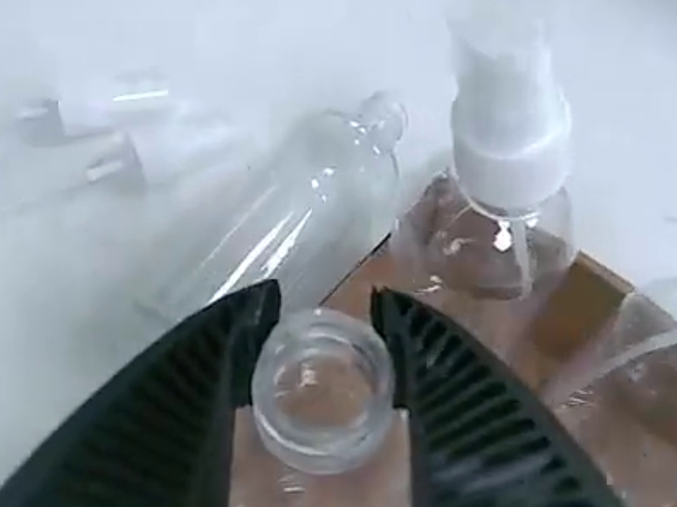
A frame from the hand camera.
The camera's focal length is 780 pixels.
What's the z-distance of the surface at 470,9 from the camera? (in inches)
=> ~13.8 in
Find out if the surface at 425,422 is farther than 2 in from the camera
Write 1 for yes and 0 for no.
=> 1
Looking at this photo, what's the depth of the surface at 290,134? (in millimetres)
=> ~309 mm
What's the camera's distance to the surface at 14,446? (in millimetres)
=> ~240 mm
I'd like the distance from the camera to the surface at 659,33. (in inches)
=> ~13.7 in
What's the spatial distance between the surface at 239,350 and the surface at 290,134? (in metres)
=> ~0.196 m
